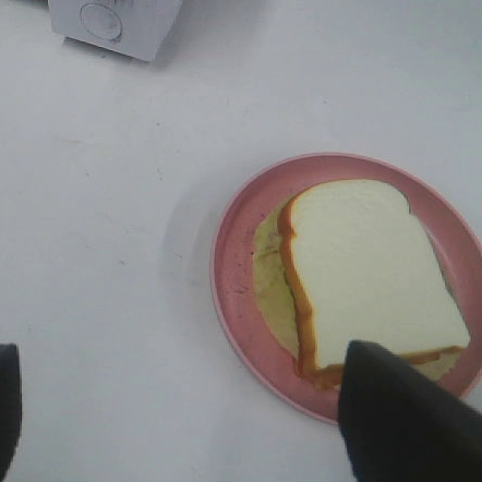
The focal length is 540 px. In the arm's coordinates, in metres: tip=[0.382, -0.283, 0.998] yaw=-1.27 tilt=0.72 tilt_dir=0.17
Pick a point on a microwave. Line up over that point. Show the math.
Microwave: pixel (132, 27)
Where the gripper would land: (127, 420)
Error right in the image ~ -0.008 m
Error up in the image ~ 0.300 m
Image right, in the arm's axes = (cos(yaw), sin(yaw)) = (cos(-1.27), sin(-1.27)) = (0.296, -0.955)
Image up, in the arm's axes = (-sin(yaw), cos(yaw)) = (0.955, 0.296)
Move = error right * image right + error up * image up = -0.008 * (0.296, -0.955) + 0.300 * (0.955, 0.296) = (0.284, 0.096) m
New position = tip + move = (0.382, -0.283) + (0.284, 0.096) = (0.666, -0.187) m
Length of the move = sqrt(0.284**2 + 0.096**2) = 0.300 m
Already lined up (within 0.02 m)? 0.300 >= 0.02, so no
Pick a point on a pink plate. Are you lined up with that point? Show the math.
Pink plate: pixel (459, 251)
Where the gripper would land: (127, 420)
Error right in the image ~ 0.248 m
Error up in the image ~ 0.123 m
Image right, in the arm's axes = (cos(yaw), sin(yaw)) = (cos(-1.27), sin(-1.27)) = (0.296, -0.955)
Image up, in the arm's axes = (-sin(yaw), cos(yaw)) = (0.955, 0.296)
Move = error right * image right + error up * image up = 0.248 * (0.296, -0.955) + 0.123 * (0.955, 0.296) = (0.191, -0.200) m
New position = tip + move = (0.382, -0.283) + (0.191, -0.200) = (0.573, -0.483) m
Length of the move = sqrt(0.191**2 + (-0.200)**2) = 0.277 m
Lined up (within 0.02 m)? 0.277 >= 0.02, so no
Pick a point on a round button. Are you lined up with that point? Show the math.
Round button: pixel (100, 21)
Where the gripper would land: (127, 420)
Error right in the image ~ -0.033 m
Error up in the image ~ 0.306 m
Image right, in the arm's axes = (cos(yaw), sin(yaw)) = (cos(-1.27), sin(-1.27)) = (0.296, -0.955)
Image up, in the arm's axes = (-sin(yaw), cos(yaw)) = (0.955, 0.296)
Move = error right * image right + error up * image up = -0.033 * (0.296, -0.955) + 0.306 * (0.955, 0.296) = (0.282, 0.122) m
New position = tip + move = (0.382, -0.283) + (0.282, 0.122) = (0.664, -0.161) m
Length of the move = sqrt(0.282**2 + 0.122**2) = 0.307 m
Lined up (within 0.02 m)? 0.307 >= 0.02, so no
